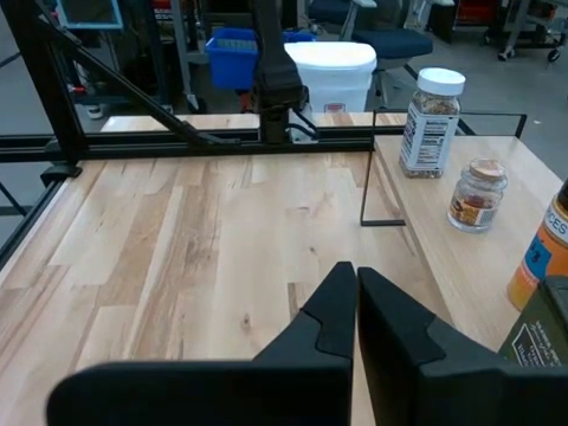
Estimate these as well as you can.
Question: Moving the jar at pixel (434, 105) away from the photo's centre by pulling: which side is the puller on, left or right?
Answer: right

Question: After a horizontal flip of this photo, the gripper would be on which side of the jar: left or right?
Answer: right

